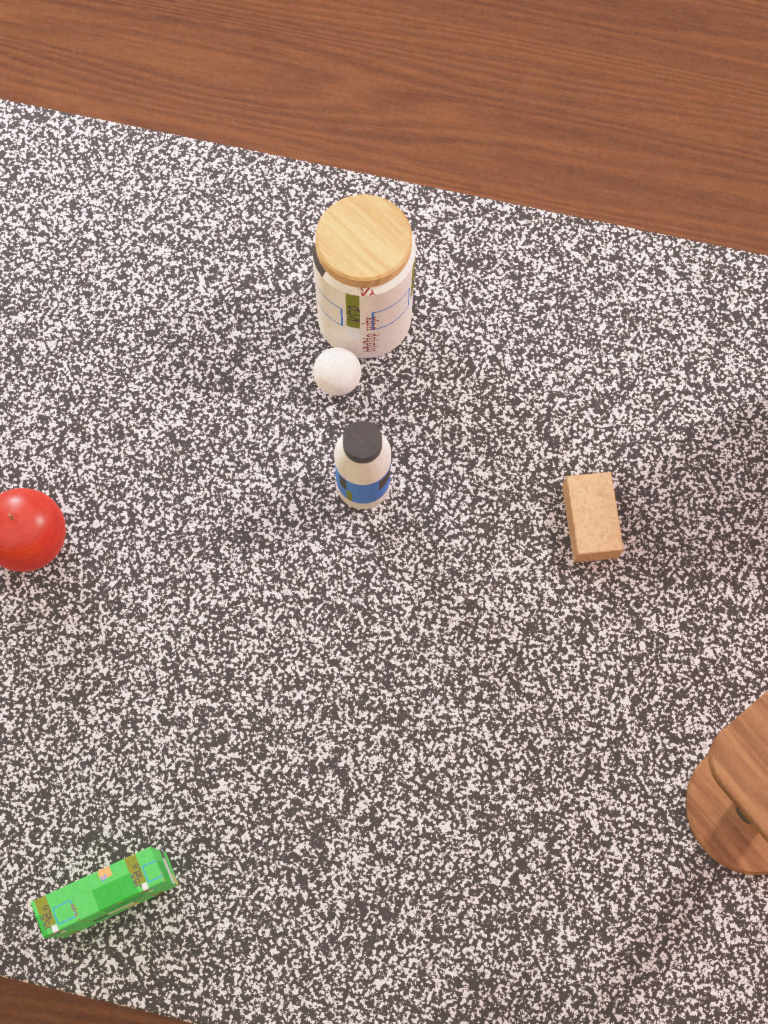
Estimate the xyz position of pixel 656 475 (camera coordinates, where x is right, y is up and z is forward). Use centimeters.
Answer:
(22.6, 3.0, 110.1)

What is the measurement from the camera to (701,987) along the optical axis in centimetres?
98.2

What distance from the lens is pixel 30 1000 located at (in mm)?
1612

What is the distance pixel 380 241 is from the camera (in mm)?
1005

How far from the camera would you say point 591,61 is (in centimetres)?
201.9

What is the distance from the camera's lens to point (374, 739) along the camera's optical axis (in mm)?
1034

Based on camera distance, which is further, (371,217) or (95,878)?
(371,217)

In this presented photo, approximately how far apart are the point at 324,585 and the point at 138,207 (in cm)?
38.2

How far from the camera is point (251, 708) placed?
104.1 centimetres

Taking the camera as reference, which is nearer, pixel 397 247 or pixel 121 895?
pixel 121 895

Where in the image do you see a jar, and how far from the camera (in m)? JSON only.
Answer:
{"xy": [364, 275], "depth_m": 0.996}

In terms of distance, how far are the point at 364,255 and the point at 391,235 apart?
0.087 feet

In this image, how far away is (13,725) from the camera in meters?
1.035

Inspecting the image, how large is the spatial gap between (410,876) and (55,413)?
1.562 ft

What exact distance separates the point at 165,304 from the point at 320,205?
16.4cm

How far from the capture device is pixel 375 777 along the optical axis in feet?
3.365

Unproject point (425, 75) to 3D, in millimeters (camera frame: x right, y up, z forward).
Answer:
(63, 659, 2009)

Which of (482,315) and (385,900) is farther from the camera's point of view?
(482,315)

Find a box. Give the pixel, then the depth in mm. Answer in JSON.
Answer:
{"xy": [104, 893], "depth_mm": 925}
